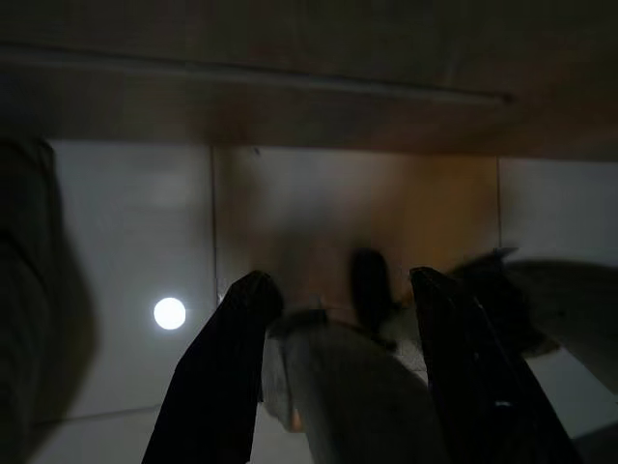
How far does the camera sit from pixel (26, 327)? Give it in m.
Close to 0.406 m.
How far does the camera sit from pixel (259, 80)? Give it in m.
Close to 0.337 m.
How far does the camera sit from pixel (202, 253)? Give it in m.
Close to 0.607 m.
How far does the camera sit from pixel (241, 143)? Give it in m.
Close to 0.596 m.
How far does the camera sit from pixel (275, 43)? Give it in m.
Close to 0.276 m.
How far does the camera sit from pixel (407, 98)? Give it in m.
Close to 0.388 m.
